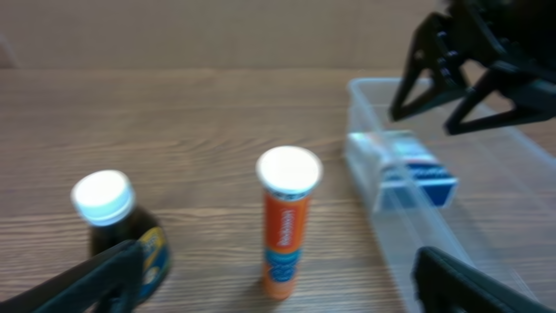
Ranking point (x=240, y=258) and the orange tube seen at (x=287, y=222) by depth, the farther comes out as point (x=240, y=258).
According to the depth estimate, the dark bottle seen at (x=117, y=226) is 176 millimetres from the camera.
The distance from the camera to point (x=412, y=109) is 236 millimetres.
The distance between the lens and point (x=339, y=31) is 567 millimetres.
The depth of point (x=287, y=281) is 206 millimetres.
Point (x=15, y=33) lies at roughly 506 millimetres from the camera.
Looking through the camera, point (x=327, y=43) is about 579 millimetres away.
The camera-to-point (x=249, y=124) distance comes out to 425 millimetres.
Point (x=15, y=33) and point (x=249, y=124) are 474 millimetres apart.
